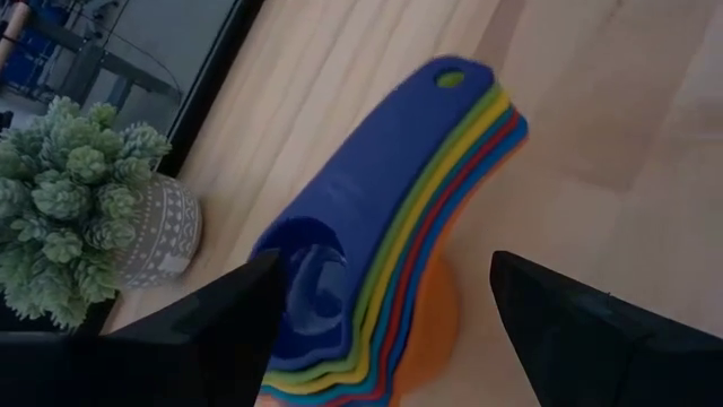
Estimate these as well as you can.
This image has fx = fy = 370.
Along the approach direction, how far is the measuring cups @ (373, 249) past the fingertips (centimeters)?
Approx. 0.7 centimeters.

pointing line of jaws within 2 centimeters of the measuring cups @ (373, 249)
Yes.

